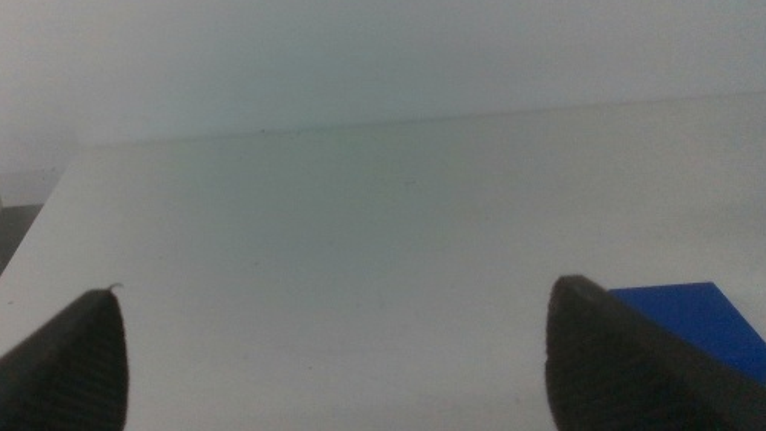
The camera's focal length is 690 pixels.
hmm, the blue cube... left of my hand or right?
right

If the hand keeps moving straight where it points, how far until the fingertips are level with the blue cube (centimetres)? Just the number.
16.2

